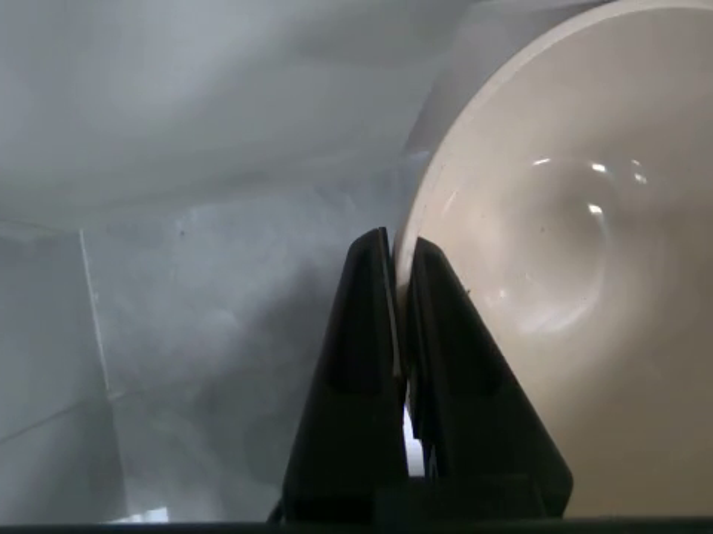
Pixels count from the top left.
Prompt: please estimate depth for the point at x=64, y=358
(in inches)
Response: about 23.0 inches

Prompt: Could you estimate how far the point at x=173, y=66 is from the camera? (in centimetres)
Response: about 24.4 centimetres

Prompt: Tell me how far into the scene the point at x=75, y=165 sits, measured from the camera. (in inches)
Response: about 14.1 inches

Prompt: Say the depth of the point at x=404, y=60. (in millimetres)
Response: about 293 millimetres

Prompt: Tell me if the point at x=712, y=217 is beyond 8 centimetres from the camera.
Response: yes

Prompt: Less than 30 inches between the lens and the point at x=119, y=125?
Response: yes

